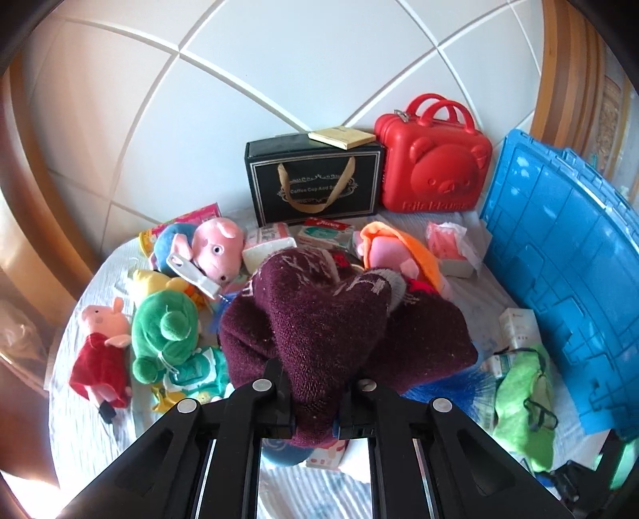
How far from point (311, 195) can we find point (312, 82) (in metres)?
0.268

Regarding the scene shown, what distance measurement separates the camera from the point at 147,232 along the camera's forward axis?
0.472 m

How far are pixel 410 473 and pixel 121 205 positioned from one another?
768mm

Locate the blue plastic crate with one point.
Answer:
(566, 255)

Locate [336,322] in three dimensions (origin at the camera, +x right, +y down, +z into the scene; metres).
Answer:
(0.008, 0.019, 0.092)

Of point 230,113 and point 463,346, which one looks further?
point 230,113

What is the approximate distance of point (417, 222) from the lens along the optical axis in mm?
549

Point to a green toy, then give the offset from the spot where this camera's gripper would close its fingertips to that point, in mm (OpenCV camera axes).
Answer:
(165, 331), offset (-179, 36, 121)

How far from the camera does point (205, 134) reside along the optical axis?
1.508 ft

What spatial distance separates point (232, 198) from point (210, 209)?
103 millimetres

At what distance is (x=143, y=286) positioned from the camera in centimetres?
33.1

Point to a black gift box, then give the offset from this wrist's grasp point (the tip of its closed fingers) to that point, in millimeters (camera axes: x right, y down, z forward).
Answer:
(315, 184), offset (0, -217, 355)

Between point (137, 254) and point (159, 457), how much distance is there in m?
0.639

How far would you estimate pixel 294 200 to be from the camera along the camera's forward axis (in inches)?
19.84

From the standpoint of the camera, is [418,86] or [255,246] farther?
[418,86]

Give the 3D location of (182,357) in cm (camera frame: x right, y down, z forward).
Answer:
(-18.2, 11.5, 28.9)

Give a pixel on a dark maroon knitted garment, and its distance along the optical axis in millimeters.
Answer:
(319, 319), 92 millimeters

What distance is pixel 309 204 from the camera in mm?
517

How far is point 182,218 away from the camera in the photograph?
0.497 m

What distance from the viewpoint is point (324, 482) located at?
0.235 m

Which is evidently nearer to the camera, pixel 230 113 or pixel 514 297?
pixel 514 297
